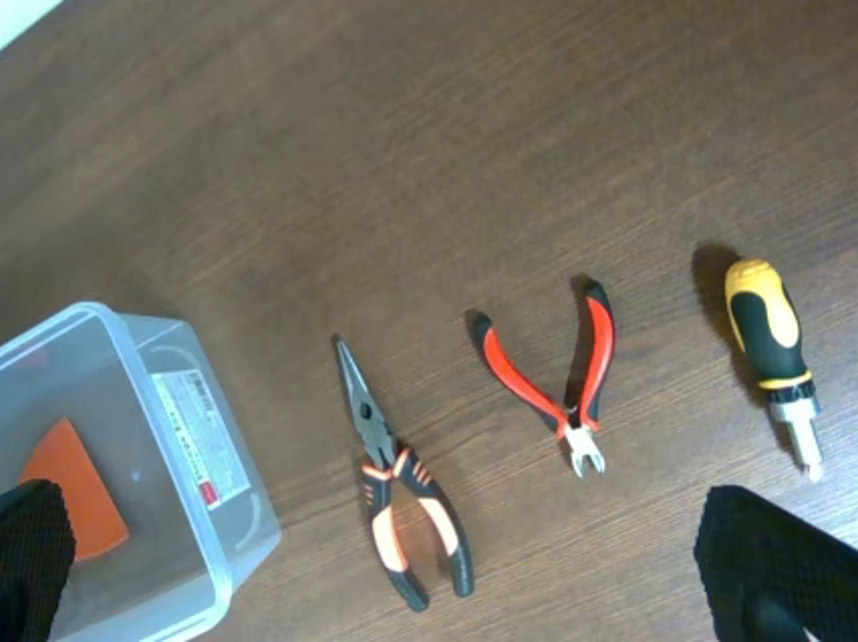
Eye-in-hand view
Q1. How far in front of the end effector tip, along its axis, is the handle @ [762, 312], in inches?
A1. 8.8 inches

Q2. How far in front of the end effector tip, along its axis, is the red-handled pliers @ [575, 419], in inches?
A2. 9.2 inches

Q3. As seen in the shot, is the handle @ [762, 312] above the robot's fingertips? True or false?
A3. true

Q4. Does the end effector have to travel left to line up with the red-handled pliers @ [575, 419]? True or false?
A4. false

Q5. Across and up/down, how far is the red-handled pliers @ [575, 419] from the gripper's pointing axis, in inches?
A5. right: 4.2 inches, then down: 6.2 inches

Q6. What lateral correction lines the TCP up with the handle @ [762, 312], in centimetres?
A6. right: 19.2 centimetres

